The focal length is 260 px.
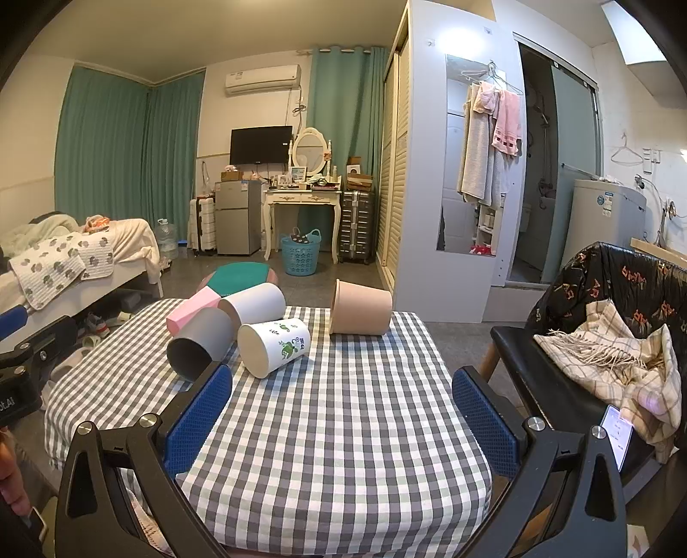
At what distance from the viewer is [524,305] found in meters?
1.521

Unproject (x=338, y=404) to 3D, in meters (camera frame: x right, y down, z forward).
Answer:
(-0.005, 0.131, 0.281)

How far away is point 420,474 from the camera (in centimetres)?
19.3

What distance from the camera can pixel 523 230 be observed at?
2347 mm

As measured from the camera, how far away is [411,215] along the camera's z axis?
1322mm

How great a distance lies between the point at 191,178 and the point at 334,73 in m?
2.160

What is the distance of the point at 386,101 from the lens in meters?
2.161

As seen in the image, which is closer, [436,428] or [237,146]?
[436,428]

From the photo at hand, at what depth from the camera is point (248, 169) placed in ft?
8.736

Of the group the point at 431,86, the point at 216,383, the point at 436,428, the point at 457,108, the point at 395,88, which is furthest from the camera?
the point at 395,88

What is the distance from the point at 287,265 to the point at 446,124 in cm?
160.0

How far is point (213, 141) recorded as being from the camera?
2582 millimetres

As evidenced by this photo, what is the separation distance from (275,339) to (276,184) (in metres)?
2.644

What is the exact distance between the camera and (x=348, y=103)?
236.7 centimetres

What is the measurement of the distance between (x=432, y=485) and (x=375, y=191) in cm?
270.2

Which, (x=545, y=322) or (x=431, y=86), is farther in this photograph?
(x=431, y=86)

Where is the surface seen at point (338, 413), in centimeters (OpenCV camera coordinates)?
(-0.5, 13.6, 26.9)

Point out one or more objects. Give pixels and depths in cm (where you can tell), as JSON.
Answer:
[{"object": "plaid scarf", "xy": [618, 356]}, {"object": "white leaf-print cup", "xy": [275, 347], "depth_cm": 30.2}]
